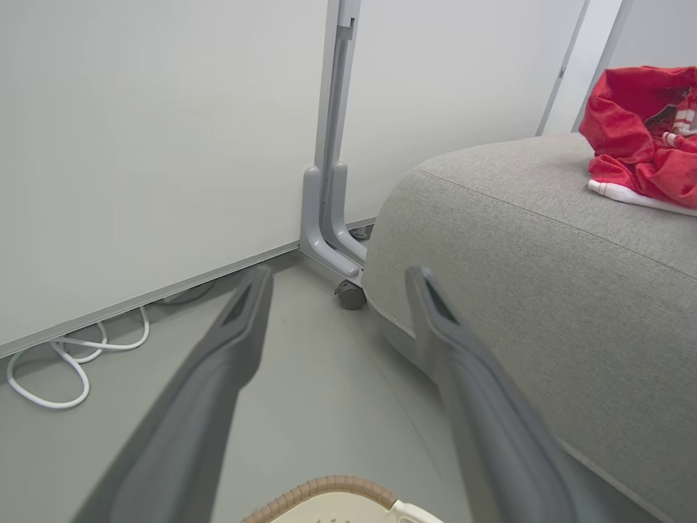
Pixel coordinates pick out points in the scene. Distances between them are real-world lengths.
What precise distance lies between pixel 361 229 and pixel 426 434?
54.5cm

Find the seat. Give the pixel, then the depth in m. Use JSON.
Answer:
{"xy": [611, 290], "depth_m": 0.312}

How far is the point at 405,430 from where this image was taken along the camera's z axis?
0.51 meters

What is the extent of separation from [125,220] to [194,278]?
162 mm

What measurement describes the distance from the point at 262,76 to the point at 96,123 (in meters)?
0.24

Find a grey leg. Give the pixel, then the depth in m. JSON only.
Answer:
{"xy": [329, 219], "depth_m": 0.798}

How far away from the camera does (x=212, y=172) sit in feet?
1.81

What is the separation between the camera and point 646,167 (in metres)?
0.35

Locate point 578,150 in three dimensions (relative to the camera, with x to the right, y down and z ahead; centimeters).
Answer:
(33.4, -16.1, 50.1)

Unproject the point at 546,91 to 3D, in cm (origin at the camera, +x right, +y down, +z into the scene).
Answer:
(71.4, -61.2, 123.8)

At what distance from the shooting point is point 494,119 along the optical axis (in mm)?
1106

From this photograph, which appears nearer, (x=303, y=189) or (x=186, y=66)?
(x=186, y=66)

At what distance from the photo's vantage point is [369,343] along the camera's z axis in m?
0.65

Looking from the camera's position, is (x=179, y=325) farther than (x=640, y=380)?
Yes

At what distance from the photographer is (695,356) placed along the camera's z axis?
0.28m

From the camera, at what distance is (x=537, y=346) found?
367 mm

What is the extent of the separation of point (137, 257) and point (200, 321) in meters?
0.17

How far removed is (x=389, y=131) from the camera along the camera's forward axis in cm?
81.1

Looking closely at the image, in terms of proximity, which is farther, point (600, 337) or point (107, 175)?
point (107, 175)

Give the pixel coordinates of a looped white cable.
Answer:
[74,355]
